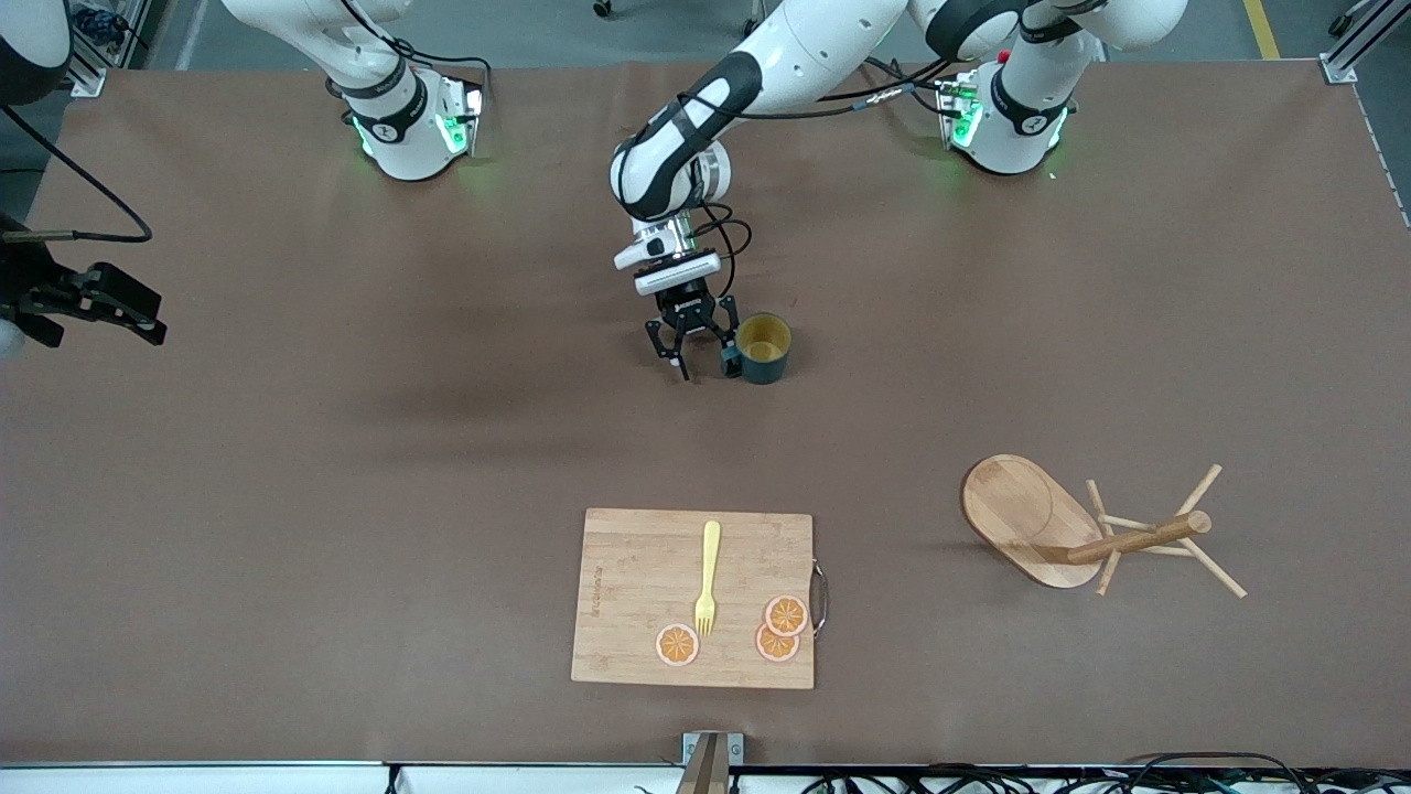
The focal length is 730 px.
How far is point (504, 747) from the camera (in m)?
0.968
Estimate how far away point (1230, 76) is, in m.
1.350
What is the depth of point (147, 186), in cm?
129.9
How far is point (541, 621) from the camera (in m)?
1.027
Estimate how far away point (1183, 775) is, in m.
0.937
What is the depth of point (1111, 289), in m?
1.195
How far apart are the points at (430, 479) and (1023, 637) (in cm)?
88.5
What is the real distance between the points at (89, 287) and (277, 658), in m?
0.639
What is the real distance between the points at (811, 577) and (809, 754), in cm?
22.8
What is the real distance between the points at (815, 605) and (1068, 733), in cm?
36.5
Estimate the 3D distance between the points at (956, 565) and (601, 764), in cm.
56.0
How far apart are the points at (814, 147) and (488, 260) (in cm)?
60.4
